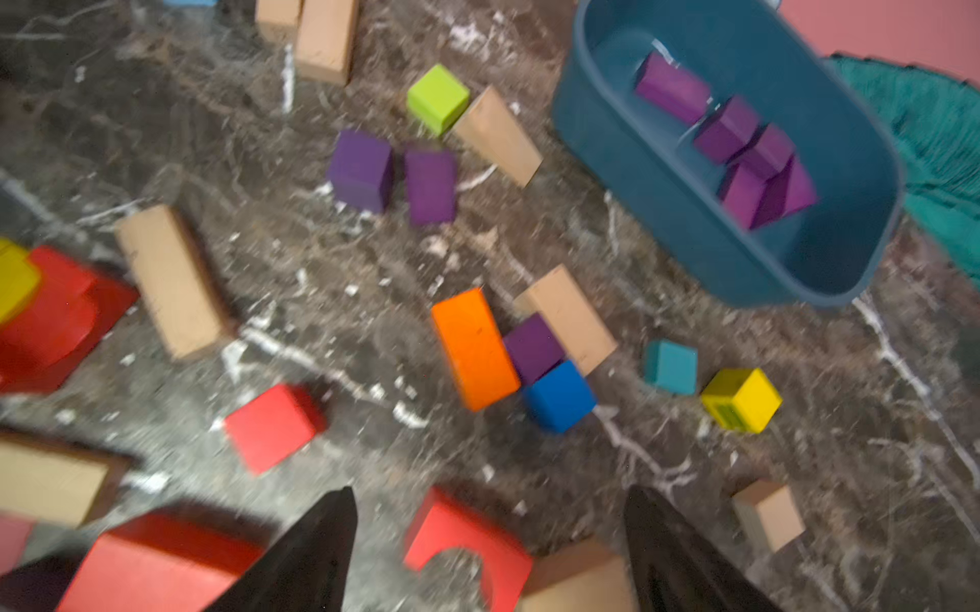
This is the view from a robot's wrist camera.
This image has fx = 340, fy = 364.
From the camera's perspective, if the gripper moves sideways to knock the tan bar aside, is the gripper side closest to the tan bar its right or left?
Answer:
right
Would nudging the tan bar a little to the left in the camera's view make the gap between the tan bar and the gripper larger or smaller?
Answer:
smaller
